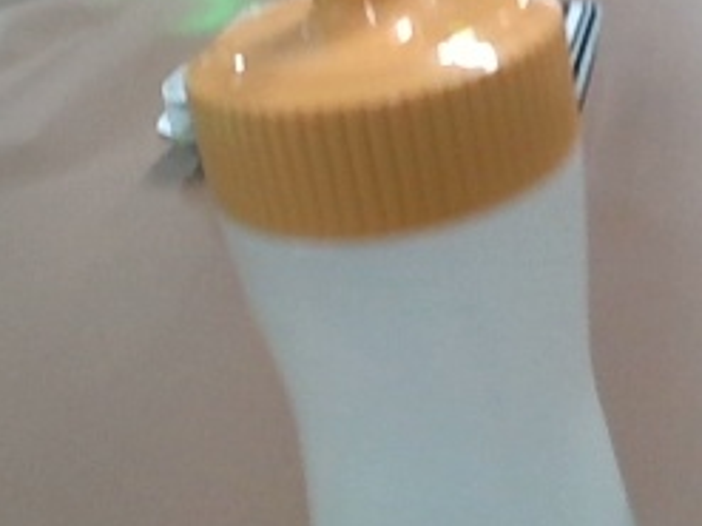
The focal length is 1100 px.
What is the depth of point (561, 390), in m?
0.145
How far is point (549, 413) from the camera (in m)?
0.146
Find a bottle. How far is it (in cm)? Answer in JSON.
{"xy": [385, 117], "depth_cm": 12.4}
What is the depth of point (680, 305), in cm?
35.7
